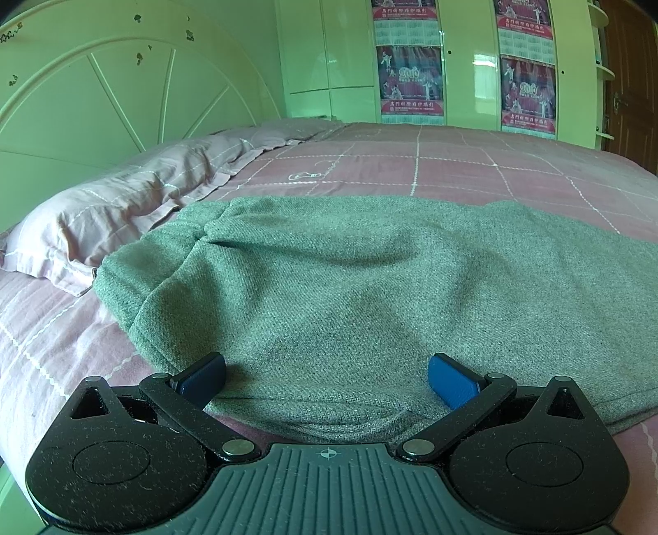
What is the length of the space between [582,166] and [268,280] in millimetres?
780

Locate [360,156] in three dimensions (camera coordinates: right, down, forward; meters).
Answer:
(0.061, -0.249, 0.554)

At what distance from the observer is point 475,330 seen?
14.6 centimetres

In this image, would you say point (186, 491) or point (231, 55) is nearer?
point (186, 491)

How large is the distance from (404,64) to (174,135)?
4.408 feet

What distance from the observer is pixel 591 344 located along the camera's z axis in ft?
0.404

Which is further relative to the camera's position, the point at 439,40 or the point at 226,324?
the point at 439,40

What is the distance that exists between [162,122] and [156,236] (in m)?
0.869

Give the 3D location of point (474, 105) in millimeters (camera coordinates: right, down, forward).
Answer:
(847, -1055, 1433)

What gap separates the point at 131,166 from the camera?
0.529 meters

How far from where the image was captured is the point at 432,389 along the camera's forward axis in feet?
0.402

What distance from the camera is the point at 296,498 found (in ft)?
0.154

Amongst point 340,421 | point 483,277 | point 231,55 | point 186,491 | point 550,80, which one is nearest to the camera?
point 186,491

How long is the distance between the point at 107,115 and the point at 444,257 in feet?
2.947

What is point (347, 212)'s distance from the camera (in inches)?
9.45

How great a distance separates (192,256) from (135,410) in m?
0.119

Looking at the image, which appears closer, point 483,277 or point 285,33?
point 483,277

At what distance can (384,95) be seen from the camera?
5.091 feet

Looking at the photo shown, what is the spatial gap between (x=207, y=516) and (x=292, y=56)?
208.6cm

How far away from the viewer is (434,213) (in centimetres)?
24.1

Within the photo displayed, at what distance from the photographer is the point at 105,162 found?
0.624 metres

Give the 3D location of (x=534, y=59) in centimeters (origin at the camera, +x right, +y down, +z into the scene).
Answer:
(120.5, -133.1, 113.3)

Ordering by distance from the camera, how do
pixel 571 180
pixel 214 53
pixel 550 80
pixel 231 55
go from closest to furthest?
1. pixel 571 180
2. pixel 214 53
3. pixel 231 55
4. pixel 550 80
